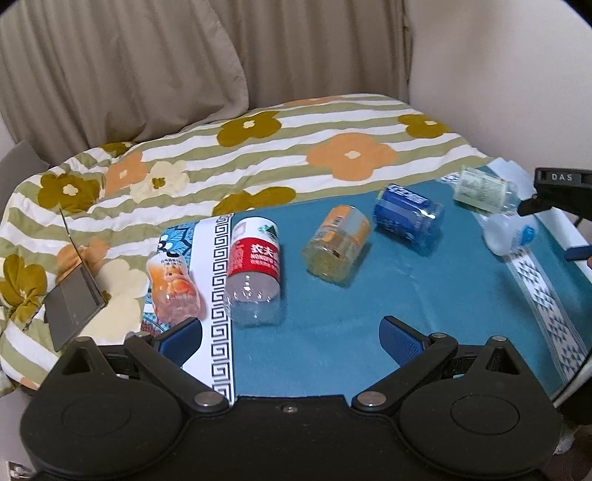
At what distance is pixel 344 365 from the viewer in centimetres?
26.5

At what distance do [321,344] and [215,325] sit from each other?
126mm

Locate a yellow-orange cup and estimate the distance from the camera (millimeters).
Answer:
(339, 244), 297 millimeters

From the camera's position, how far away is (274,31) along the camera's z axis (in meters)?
0.97

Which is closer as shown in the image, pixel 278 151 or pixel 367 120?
pixel 278 151

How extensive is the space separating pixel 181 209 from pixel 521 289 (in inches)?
32.61

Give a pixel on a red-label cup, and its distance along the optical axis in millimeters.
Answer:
[255, 272], 285 millimeters

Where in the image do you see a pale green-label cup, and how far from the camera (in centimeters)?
(483, 192), 34.0 centimeters

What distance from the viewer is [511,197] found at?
0.32 metres

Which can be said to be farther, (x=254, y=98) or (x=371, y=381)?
(x=254, y=98)

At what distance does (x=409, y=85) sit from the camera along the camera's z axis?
115.3cm

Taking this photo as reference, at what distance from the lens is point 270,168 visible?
0.82m

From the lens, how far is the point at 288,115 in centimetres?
101.0

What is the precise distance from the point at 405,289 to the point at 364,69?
137.5 cm

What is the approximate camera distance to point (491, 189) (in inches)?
13.08

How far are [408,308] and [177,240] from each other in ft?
1.15

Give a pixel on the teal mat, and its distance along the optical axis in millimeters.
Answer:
(333,315), 305 millimeters

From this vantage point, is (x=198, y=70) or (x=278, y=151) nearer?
(x=278, y=151)

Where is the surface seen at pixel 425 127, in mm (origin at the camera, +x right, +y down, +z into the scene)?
(514, -490, 873)

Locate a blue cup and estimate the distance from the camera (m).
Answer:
(407,218), 0.320 m

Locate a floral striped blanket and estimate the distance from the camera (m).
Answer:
(258, 147), 0.906 m

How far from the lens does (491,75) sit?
0.63 metres

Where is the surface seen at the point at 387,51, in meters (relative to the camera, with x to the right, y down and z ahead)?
(0.513, -1.072, 1.081)
